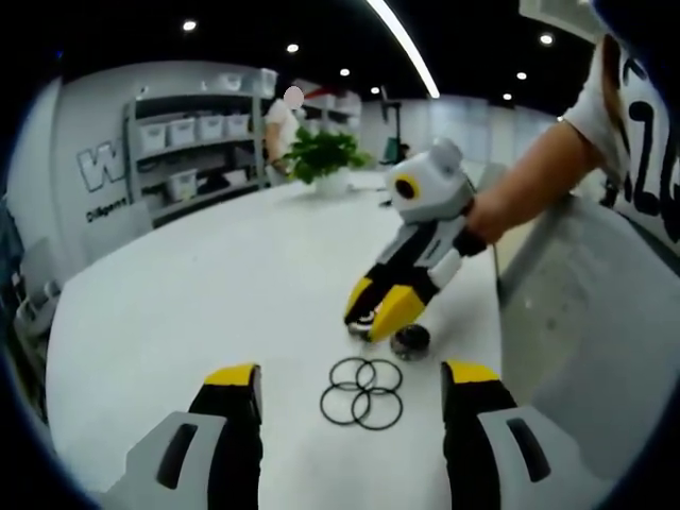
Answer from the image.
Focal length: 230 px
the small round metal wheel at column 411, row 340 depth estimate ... 20.9 cm
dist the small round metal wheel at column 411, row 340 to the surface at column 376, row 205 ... 63.0 cm
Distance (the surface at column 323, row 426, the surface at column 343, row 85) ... 540.7 cm
